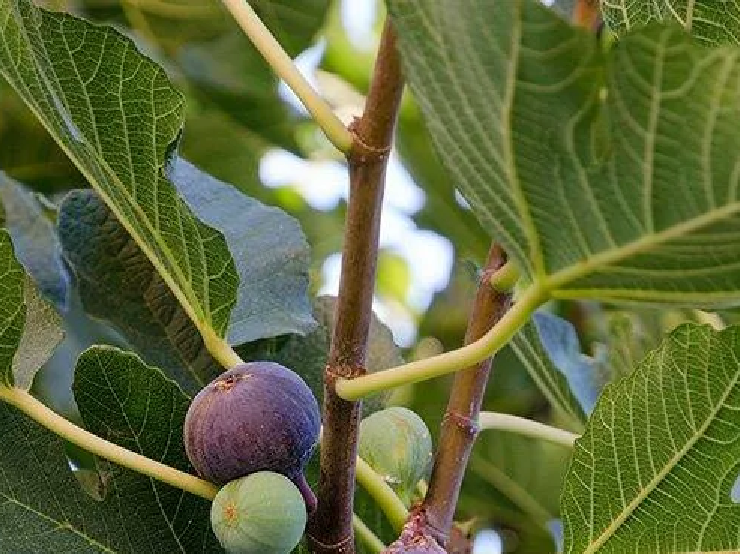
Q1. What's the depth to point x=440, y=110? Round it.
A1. Roughly 67 centimetres

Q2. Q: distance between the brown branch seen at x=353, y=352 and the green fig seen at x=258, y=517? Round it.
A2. Roughly 6 centimetres

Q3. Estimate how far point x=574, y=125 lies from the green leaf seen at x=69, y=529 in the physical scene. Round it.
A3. Roughly 24 centimetres

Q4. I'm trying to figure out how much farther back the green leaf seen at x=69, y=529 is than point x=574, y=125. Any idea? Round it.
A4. Roughly 13 centimetres

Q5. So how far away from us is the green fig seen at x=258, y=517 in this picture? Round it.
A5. Roughly 73 centimetres

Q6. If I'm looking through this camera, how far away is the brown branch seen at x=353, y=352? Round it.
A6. Roughly 73 centimetres

